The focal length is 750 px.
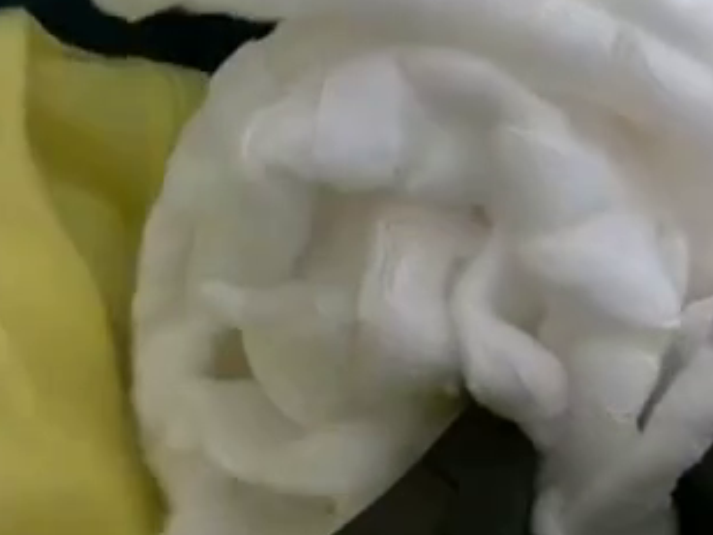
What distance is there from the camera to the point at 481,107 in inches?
3.51

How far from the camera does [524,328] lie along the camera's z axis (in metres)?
0.084

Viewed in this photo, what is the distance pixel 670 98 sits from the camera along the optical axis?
8.4cm

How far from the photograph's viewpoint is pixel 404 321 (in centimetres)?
8.6

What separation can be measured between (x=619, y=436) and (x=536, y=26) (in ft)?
0.160

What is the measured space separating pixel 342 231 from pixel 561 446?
0.126ft

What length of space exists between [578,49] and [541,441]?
46 mm

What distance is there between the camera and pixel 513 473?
0.070m

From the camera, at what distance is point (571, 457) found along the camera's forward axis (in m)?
0.076

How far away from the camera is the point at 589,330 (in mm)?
80

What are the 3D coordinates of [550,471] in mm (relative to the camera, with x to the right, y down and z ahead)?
(21, 22, 78)

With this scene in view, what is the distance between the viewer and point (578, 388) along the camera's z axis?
3.07 inches

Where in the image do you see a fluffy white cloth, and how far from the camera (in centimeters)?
[543, 197], 8.4 centimeters

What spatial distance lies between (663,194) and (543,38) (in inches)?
0.95

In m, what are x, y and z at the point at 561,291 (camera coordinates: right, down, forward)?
(0.023, 0.003, 0.080)
